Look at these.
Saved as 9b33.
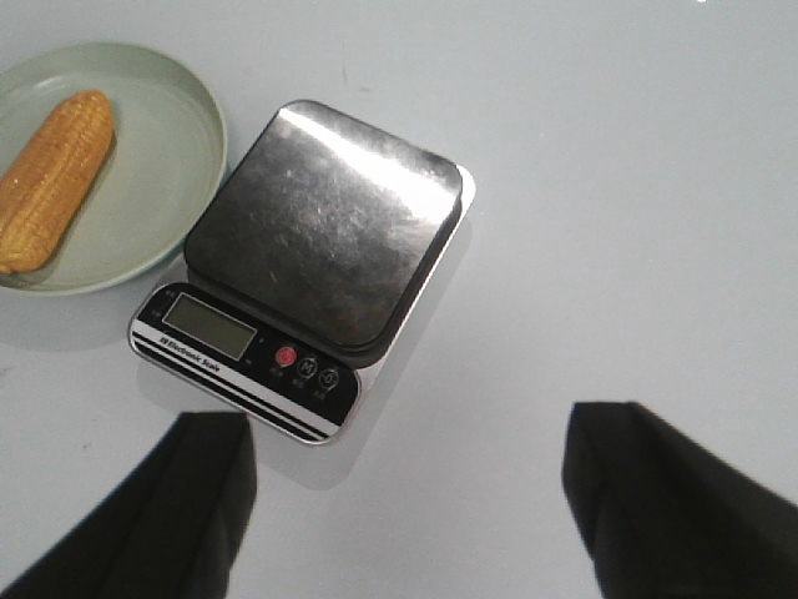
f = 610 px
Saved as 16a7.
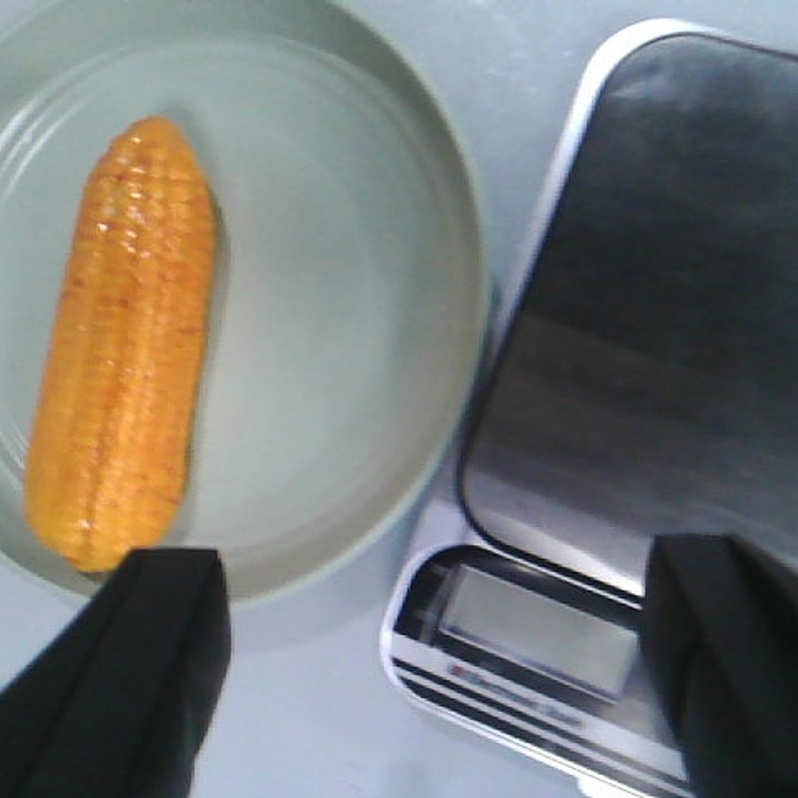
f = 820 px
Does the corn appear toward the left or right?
left
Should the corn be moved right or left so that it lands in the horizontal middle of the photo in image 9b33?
right
